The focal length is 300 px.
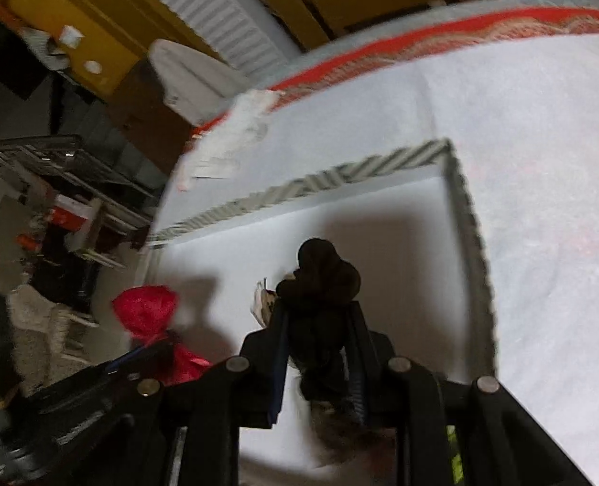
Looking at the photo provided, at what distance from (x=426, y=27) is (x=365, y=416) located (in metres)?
0.39

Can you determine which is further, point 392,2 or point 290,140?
point 392,2

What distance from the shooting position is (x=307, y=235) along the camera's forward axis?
0.23 meters

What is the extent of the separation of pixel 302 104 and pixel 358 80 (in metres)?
0.07

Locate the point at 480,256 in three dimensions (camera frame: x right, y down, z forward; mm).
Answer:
(90, 7, 126)

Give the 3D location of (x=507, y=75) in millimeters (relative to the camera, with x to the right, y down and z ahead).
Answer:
(185, -149, 179)

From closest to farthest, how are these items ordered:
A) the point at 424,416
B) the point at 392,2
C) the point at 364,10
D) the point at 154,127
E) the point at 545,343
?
1. the point at 424,416
2. the point at 545,343
3. the point at 392,2
4. the point at 364,10
5. the point at 154,127

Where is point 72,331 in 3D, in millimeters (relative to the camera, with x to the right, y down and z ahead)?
(-2500, 984, 2390)

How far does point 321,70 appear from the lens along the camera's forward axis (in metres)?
0.34

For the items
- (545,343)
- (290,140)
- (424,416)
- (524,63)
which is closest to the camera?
(424,416)

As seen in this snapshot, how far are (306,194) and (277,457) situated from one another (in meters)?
0.20

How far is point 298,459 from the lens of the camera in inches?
6.30

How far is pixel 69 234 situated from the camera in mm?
2530

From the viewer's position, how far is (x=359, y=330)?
3.79 inches

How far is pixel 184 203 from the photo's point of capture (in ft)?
1.28

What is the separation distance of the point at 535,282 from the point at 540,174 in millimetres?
75

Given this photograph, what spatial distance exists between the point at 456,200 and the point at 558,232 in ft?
0.24

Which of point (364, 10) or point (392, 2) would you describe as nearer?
point (392, 2)

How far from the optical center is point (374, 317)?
0.17 m

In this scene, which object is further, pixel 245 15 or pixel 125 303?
pixel 245 15

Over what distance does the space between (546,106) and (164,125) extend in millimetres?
1077

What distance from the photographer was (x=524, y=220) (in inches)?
5.58

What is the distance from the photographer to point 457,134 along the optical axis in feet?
0.63
